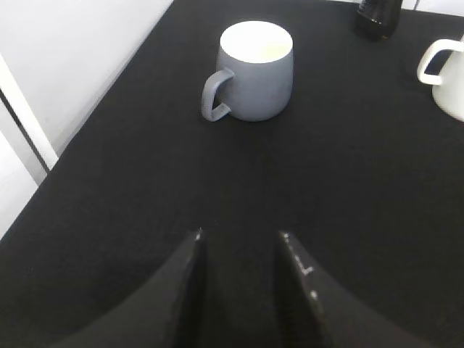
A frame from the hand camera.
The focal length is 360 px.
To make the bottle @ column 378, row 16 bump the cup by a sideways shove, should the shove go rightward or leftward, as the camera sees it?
leftward

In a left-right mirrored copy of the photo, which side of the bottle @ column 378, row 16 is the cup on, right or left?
right

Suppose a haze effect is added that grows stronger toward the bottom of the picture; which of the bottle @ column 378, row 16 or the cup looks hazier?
the cup

